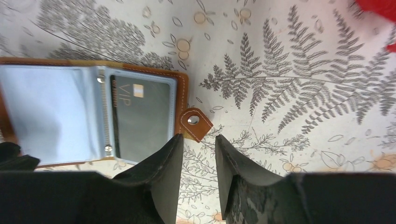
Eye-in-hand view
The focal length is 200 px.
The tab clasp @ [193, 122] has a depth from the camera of 18 cm.
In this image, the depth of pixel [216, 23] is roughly 15 cm.
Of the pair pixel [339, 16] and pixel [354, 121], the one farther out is pixel [354, 121].
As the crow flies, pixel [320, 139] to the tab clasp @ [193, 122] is 12 cm.
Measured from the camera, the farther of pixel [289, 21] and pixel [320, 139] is pixel [320, 139].
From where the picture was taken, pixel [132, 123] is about 18 cm away.
